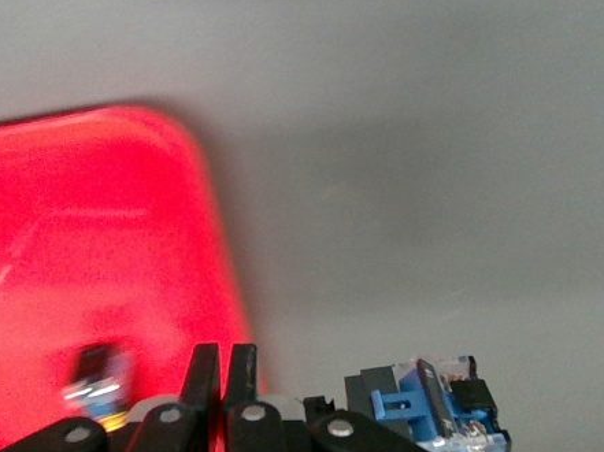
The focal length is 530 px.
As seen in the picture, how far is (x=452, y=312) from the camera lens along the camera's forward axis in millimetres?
365

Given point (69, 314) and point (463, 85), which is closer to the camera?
point (463, 85)

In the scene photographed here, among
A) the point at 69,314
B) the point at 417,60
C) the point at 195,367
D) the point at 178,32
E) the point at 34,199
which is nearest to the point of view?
the point at 195,367

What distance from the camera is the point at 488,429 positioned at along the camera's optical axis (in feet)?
0.548

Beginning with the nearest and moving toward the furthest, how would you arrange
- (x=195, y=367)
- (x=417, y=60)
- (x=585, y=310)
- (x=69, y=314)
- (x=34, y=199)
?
(x=195, y=367), (x=417, y=60), (x=34, y=199), (x=69, y=314), (x=585, y=310)

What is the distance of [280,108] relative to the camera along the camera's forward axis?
26.7cm

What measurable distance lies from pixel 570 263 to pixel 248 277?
0.202 m

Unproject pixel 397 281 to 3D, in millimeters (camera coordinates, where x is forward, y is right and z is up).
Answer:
(344, 60, -35)

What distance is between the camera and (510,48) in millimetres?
261

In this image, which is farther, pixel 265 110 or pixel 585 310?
pixel 585 310

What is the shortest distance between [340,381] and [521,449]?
7.29 inches

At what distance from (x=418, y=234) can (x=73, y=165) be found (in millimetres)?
201

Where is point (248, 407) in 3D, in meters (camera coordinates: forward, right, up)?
(0.122, -0.012, -0.041)

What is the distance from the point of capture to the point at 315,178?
294 mm

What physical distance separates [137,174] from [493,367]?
0.947 ft

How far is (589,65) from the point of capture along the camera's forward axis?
0.886 feet

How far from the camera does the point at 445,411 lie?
16.7cm

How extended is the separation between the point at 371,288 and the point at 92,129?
0.637 feet

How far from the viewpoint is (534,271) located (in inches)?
13.74

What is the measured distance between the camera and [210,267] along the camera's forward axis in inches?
12.34

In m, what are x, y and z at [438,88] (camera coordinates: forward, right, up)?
(0.270, 0.069, 0.070)

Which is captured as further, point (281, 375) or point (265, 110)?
point (281, 375)

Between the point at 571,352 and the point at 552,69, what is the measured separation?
0.732ft
